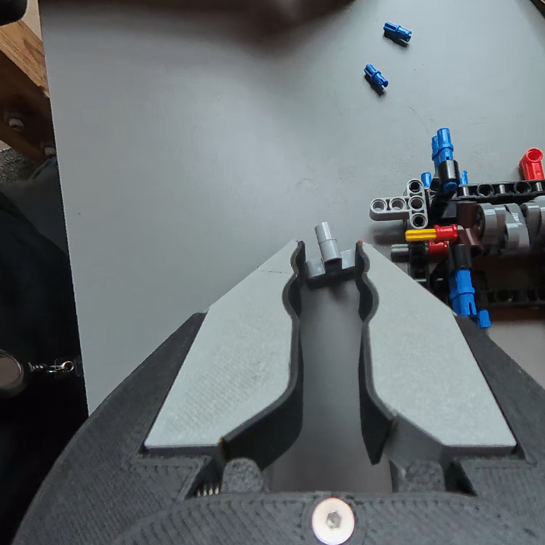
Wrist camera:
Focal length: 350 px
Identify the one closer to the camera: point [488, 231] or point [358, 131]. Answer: point [488, 231]
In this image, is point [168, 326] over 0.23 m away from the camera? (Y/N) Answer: N
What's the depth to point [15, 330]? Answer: approximately 0.221 m
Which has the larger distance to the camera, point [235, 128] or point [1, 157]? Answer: point [1, 157]
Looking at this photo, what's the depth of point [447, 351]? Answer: approximately 0.077 m
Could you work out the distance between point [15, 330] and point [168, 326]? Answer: approximately 0.110 m
